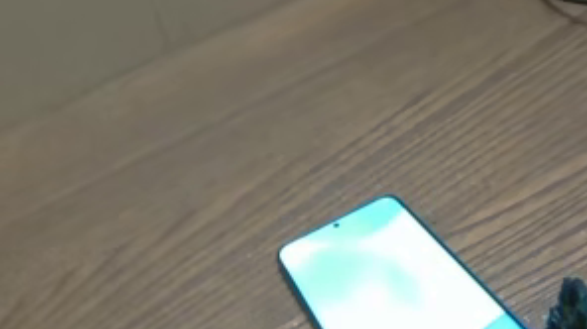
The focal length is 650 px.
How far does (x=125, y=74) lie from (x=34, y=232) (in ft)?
0.735

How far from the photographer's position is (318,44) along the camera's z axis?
0.565 metres

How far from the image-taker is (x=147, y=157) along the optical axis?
0.486 m

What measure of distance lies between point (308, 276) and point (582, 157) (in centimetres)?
16.6

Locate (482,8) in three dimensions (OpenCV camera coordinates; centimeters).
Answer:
(15.6, -13.0, 53.5)

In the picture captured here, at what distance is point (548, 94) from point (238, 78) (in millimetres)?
249

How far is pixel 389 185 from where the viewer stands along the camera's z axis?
0.390 metres

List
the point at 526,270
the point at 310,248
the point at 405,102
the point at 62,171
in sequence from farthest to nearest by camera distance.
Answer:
the point at 62,171 → the point at 405,102 → the point at 310,248 → the point at 526,270

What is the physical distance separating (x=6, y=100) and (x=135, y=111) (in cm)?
13.5

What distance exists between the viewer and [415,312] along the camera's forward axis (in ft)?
0.996

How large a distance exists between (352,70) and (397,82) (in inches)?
1.89

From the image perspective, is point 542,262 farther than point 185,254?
No

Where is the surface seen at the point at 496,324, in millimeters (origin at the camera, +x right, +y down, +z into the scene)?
(86, 67, 288)

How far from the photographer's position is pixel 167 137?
50.0 cm

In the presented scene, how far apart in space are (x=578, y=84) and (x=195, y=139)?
268 mm

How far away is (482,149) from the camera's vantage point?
0.394 meters

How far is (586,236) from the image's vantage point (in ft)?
1.063

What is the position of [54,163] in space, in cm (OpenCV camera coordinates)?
(-19.5, -0.1, 51.5)

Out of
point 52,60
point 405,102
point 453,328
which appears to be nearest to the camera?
point 453,328

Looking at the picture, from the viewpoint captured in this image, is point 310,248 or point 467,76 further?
point 467,76

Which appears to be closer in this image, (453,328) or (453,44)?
(453,328)

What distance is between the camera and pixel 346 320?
0.311 m

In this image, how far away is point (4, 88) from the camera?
578 millimetres
